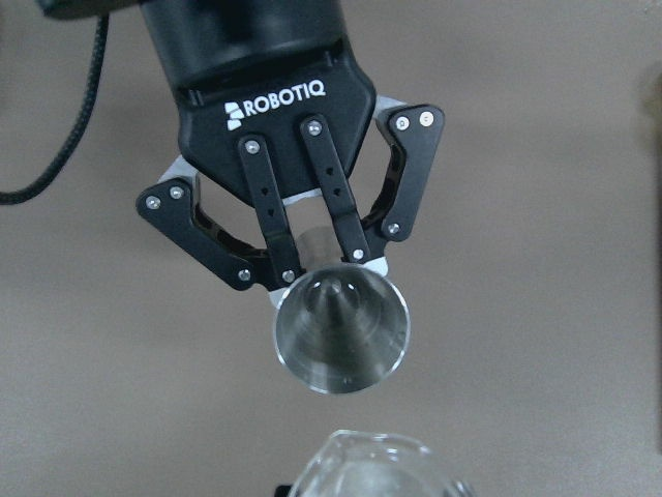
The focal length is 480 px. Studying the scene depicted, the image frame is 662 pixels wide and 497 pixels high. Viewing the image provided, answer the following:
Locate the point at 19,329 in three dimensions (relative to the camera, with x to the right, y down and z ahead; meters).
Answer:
(-0.235, 0.062, 0.359)

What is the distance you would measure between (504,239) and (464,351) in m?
0.097

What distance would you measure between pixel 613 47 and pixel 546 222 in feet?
0.573

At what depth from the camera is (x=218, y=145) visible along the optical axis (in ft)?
0.607

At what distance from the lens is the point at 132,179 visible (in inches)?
14.96

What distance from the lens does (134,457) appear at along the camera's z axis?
0.351m

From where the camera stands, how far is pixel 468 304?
15.04 inches

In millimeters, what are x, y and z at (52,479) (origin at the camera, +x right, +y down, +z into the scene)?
(-203, 169, 345)

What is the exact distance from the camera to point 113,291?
14.44 inches

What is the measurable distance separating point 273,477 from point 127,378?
132 millimetres

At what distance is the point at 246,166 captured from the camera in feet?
0.607

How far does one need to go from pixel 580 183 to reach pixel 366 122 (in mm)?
288

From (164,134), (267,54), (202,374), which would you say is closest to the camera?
(267,54)

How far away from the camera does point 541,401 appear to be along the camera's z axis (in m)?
0.375

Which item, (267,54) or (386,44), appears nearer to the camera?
(267,54)

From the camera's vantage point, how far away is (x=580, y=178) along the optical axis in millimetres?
403

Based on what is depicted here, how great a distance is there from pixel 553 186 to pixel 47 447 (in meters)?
0.444

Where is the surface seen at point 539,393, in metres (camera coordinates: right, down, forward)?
(0.163, 0.115, 0.375)

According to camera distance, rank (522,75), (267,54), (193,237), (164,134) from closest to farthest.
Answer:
(267,54)
(193,237)
(164,134)
(522,75)

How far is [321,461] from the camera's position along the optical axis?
0.354m

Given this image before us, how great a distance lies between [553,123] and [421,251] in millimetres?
162

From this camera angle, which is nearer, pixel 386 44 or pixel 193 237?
pixel 193 237

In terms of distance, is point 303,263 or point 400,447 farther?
point 400,447
